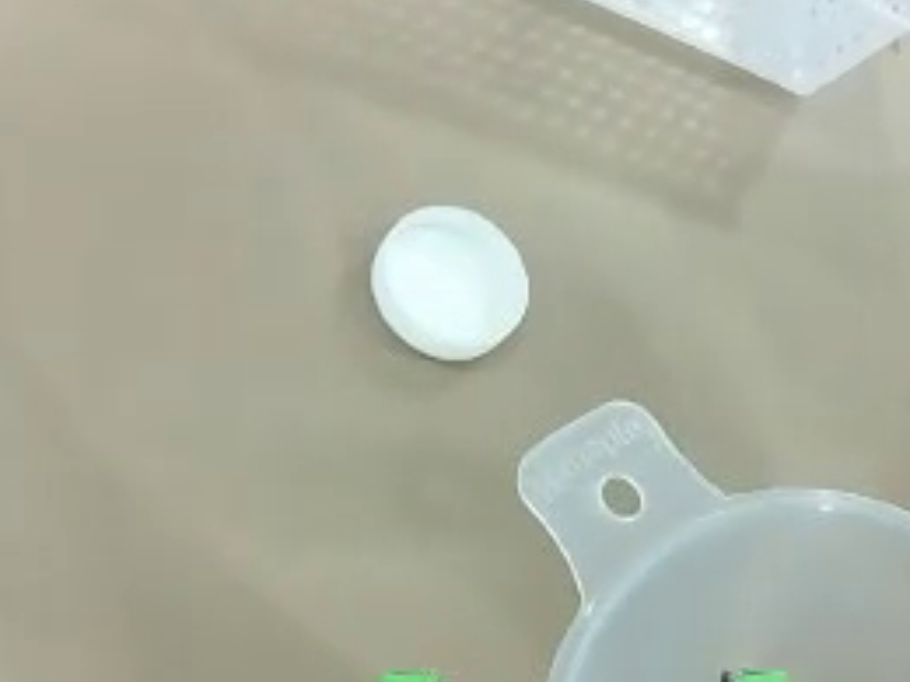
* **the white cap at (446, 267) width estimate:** 5.2 centimetres
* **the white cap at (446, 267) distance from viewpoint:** 42.6 centimetres
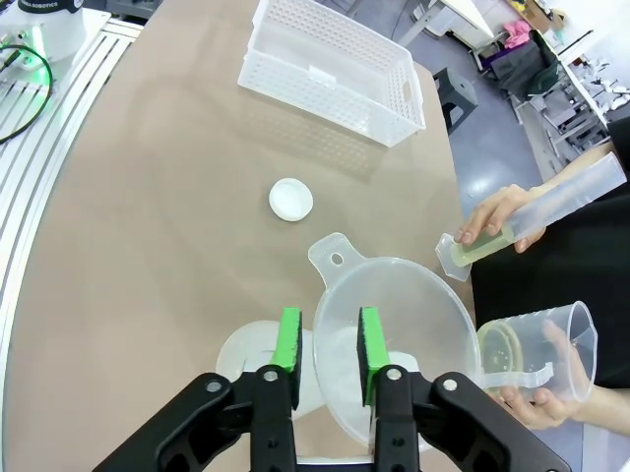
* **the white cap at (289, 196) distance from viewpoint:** 42.8 centimetres
